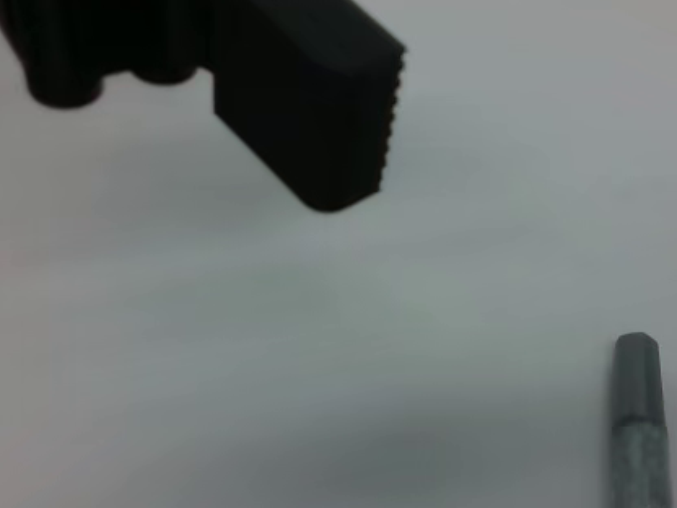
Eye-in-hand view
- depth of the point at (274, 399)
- 26.6cm.
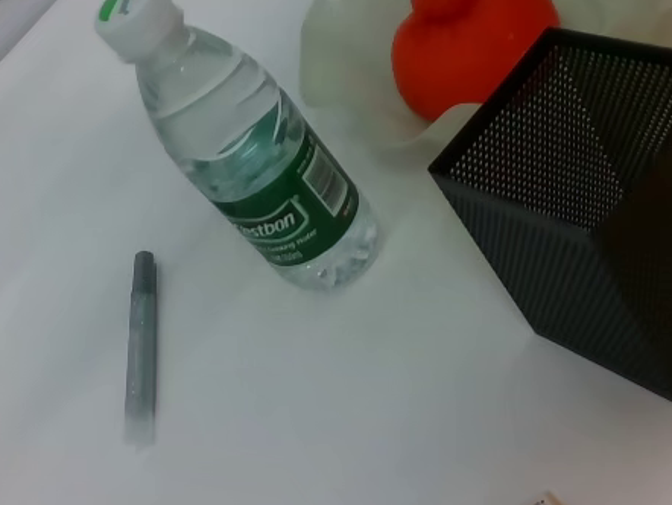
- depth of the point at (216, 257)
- 52.9cm.
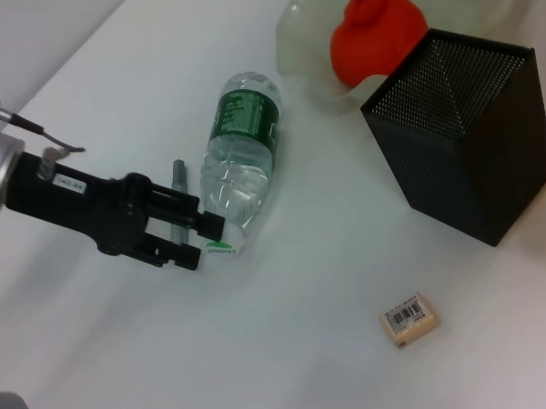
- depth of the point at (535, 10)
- 46.3cm.
